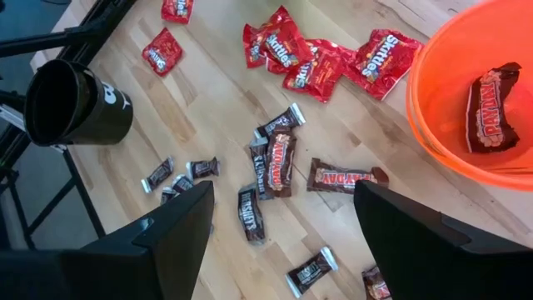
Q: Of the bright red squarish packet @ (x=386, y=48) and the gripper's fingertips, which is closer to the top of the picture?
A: the bright red squarish packet @ (x=386, y=48)
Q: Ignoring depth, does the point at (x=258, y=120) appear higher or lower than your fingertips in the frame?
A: higher
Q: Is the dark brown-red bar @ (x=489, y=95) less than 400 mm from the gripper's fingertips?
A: yep
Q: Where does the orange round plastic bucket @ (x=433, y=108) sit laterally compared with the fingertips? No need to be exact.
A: right by 181 mm
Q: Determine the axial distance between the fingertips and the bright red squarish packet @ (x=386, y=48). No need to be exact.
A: 256 mm
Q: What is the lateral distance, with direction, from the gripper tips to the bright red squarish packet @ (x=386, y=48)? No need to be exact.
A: right by 137 mm
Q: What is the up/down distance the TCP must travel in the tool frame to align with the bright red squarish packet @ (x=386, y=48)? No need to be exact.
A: up by 54 mm
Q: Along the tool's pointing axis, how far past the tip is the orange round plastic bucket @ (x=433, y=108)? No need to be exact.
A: 207 mm
